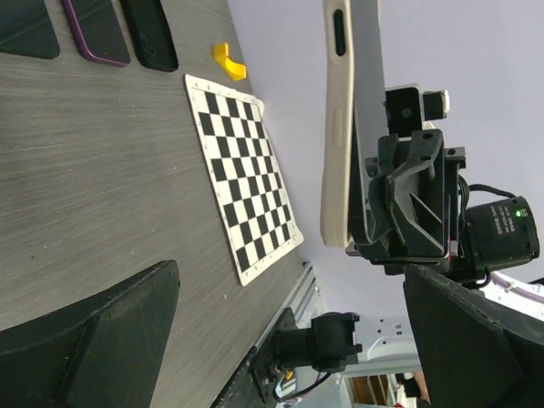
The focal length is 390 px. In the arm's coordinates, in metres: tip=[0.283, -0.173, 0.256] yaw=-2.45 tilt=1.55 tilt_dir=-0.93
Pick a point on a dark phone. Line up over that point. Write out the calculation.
Dark phone: at (22, 32)
Where the gripper would land: left of the image
Gap right in the image ~ -0.058 m (as if seen from straight overhead; perspective puts the point's pixel right of the landing spot)
Gap up in the image ~ 0.259 m
Image right, in the arm's axes = (cos(yaw), sin(yaw)) = (cos(-2.45), sin(-2.45)) = (-0.770, -0.638)
Image up, in the arm's axes = (-sin(yaw), cos(yaw)) = (0.638, -0.770)
Move = gap right * image right + gap up * image up = -0.058 * (-0.770, -0.638) + 0.259 * (0.638, -0.770) = (0.210, -0.162) m
New position = tip + move = (0.283, -0.173) + (0.210, -0.162) = (0.493, -0.335) m
Distance to move = sqrt(0.210**2 + (-0.162)**2) = 0.265 m
Lined up already (within 0.02 m)? 0.265 >= 0.02, so no
